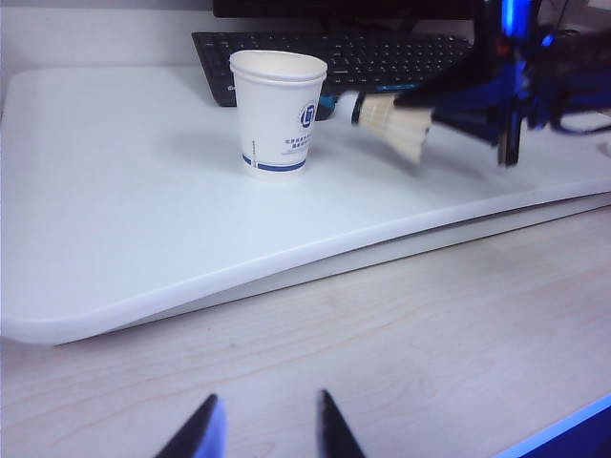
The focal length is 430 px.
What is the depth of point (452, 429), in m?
0.252
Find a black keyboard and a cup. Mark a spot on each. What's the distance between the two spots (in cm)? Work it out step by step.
Black keyboard: at (369, 62), depth ≈ 57.3 cm
Cup: at (279, 83), depth ≈ 30.5 cm
Gap across the image ≈ 15.4 cm
Depth gap = 57.3 − 30.5 = 26.8 cm
Distance = √(gap across the image² + depth gap²) = √(15.4² + 26.8²) = 30.9 cm
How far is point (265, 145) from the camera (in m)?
0.339
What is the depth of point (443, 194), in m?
0.369
